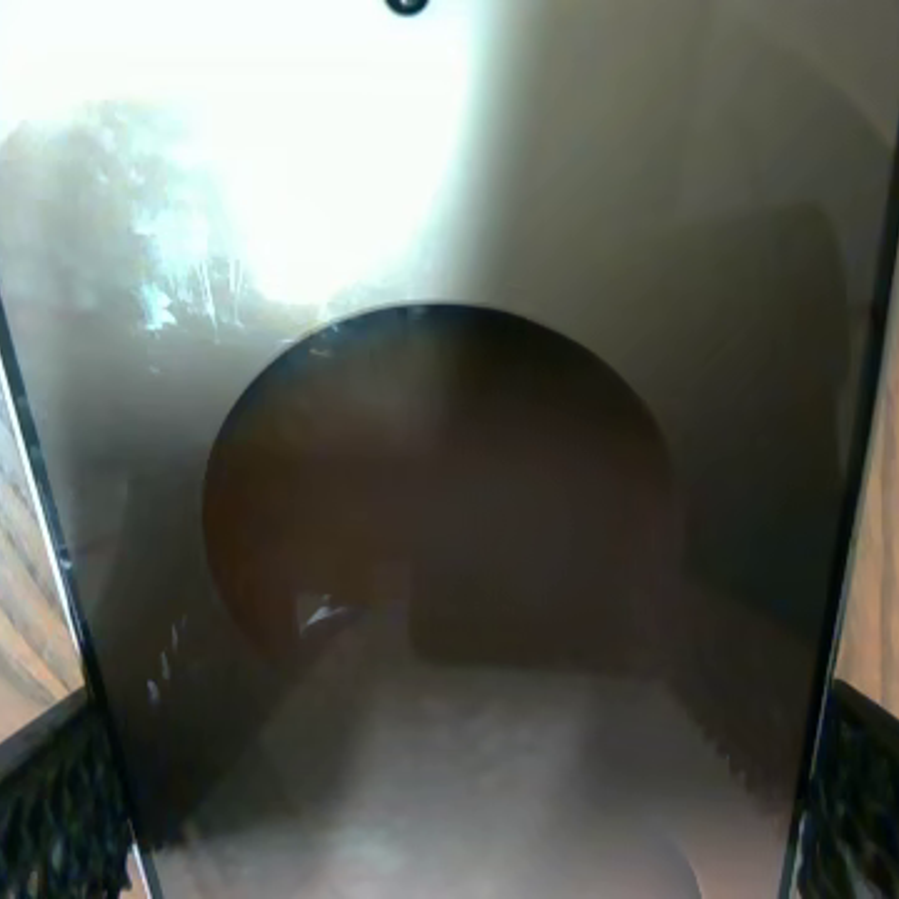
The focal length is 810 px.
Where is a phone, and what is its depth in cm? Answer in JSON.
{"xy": [433, 260], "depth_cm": 6.6}
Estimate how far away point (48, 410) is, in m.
0.073
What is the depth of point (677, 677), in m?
0.080
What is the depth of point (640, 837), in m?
0.089
